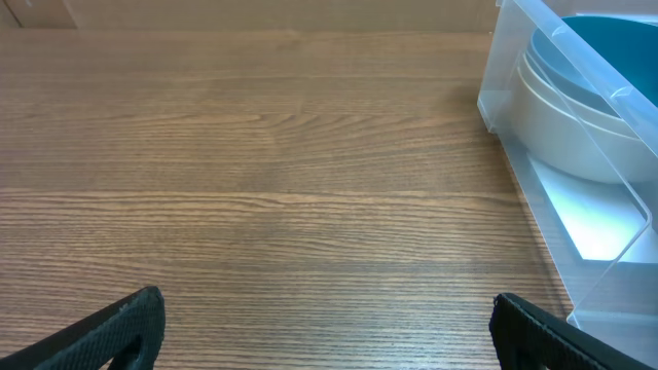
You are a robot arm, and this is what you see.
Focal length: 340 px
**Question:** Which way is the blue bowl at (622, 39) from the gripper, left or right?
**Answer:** Right

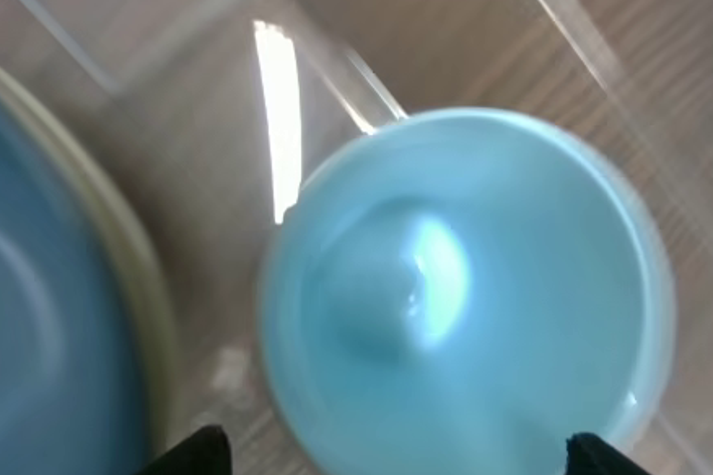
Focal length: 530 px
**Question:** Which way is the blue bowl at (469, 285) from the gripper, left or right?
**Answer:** Right

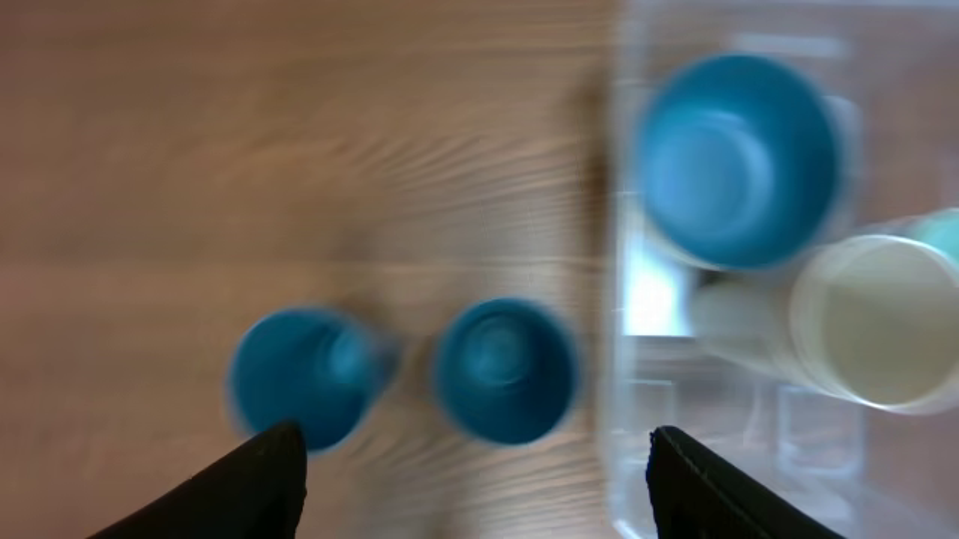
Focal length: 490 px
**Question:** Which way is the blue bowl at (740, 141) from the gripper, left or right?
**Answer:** Right

